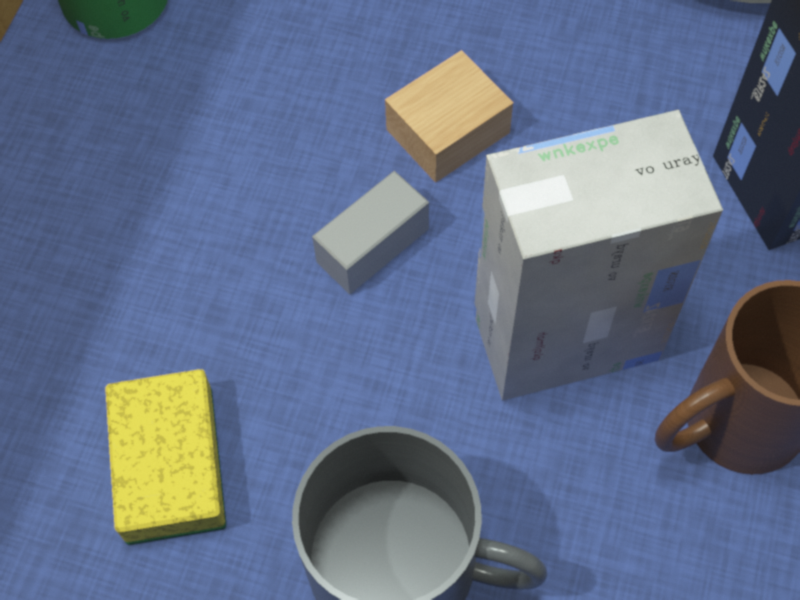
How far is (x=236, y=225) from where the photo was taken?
2.543 ft

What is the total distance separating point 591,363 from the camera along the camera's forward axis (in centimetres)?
70.4

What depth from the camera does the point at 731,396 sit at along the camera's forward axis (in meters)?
0.634

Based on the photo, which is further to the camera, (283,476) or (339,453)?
(283,476)

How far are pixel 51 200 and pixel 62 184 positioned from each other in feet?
0.042

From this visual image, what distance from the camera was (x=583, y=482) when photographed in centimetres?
69.8

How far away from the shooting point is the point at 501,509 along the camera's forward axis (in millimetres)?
692

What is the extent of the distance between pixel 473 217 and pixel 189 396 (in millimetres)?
209

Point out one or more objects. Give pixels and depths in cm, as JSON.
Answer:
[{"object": "box", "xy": [589, 251], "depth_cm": 57.6}, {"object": "sponge", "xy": [164, 457], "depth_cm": 67.8}]

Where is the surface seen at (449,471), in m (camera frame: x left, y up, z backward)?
(-0.025, -0.088, -0.639)

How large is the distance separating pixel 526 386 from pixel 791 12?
24.5 centimetres

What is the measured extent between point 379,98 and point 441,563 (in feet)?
1.015

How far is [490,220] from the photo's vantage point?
24.41 inches

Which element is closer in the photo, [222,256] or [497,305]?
[497,305]

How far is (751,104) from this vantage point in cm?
71.7

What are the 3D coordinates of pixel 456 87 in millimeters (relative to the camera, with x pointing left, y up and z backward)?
(-35, 132, -778)

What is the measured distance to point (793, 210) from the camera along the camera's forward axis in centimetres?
71.9

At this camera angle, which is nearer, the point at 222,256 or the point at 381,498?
the point at 381,498
